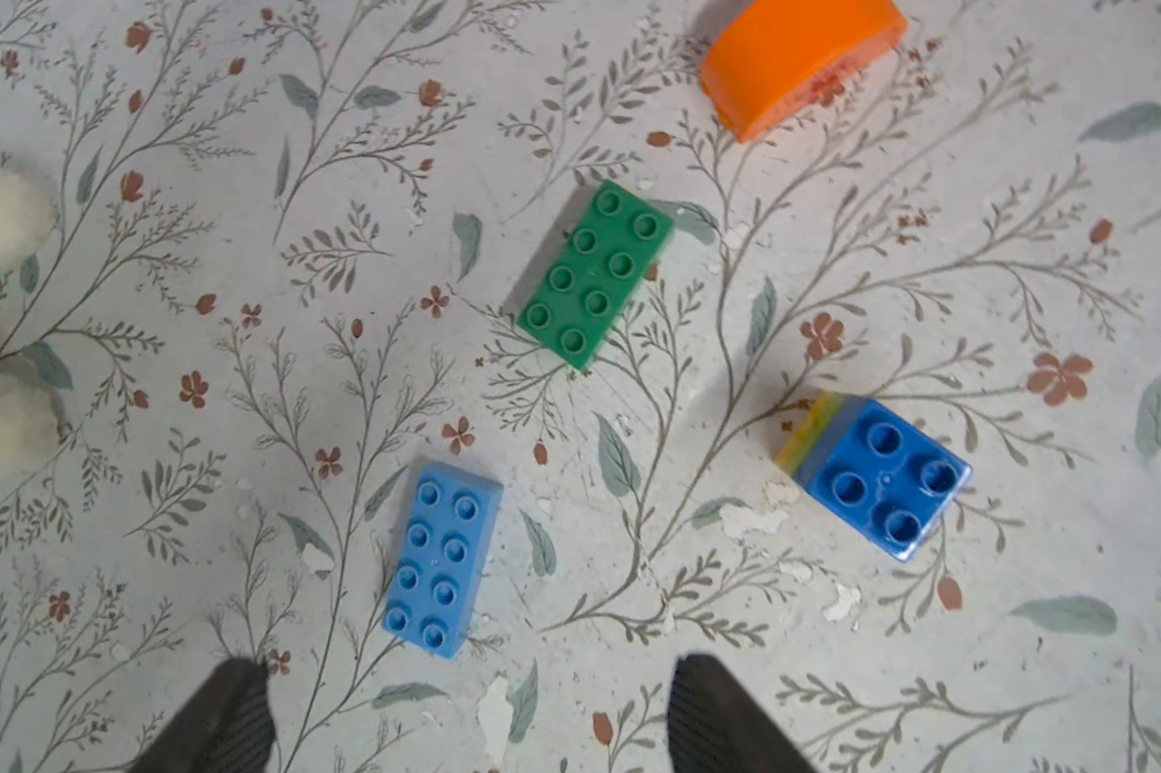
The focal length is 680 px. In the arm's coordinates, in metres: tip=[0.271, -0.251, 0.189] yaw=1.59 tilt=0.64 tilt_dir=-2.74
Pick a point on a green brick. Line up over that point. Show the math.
Green brick: at (615, 244)
Where the gripper would land: (609, 504)
Gap right in the picture ~ 0.007 m
Gap up in the picture ~ 0.094 m
Picture right, in the arm's axes = (cos(yaw), sin(yaw)) = (cos(1.59), sin(1.59)) = (-0.019, 1.000)
Picture up, in the arm's axes = (-sin(yaw), cos(yaw)) = (-1.000, -0.019)
Move = gap right * picture right + gap up * picture up = 0.007 * (-0.019, 1.000) + 0.094 * (-1.000, -0.019) = (-0.094, 0.005) m
Target = tip + move = (0.271, -0.251) + (-0.094, 0.005) = (0.177, -0.246) m
Length of the move = sqrt((-0.094)**2 + 0.005**2) = 0.094 m
Lined up to begin with (within 0.02 m)? 0.094 >= 0.02, so no
